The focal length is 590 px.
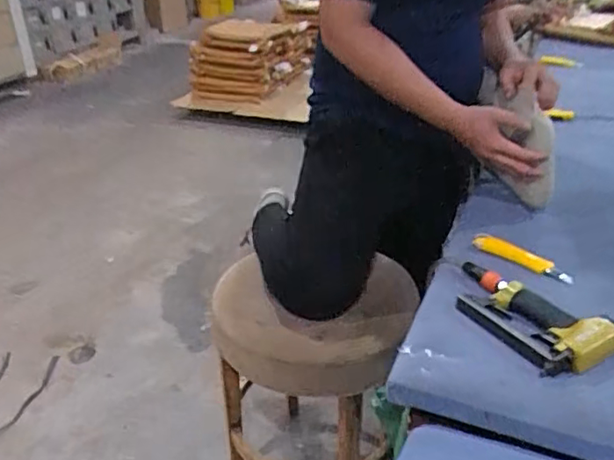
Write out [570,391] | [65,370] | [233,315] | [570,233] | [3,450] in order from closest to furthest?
[570,391]
[570,233]
[233,315]
[3,450]
[65,370]

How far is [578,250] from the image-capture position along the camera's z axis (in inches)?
40.08

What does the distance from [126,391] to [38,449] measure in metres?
0.298

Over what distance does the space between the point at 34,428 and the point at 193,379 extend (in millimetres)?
515

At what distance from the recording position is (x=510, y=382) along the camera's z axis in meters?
0.773

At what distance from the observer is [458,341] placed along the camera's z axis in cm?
83.5

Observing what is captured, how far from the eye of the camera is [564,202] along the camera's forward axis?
115.3 cm

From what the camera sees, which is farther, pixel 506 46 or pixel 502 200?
pixel 506 46

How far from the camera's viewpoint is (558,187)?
46.89 inches

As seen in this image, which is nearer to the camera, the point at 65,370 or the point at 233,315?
the point at 233,315

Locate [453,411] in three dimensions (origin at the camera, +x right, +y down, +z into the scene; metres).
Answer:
(0.189, 0.234, 0.768)

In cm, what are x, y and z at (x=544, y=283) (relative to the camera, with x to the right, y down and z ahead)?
(36.7, 8.4, 92.4)

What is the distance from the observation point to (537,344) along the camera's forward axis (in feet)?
2.638

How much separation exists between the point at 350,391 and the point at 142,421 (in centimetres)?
90.9

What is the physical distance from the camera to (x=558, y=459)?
2.318 ft

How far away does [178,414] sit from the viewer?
1779 millimetres

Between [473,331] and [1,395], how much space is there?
5.805 feet

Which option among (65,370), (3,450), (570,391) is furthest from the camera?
(65,370)

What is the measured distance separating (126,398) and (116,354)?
0.225 m

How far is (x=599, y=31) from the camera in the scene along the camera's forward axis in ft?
7.087

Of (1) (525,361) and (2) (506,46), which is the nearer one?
(1) (525,361)

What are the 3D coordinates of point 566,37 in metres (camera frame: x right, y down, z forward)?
(0.936, -0.697, 2.158)

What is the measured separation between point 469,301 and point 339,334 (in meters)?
0.351
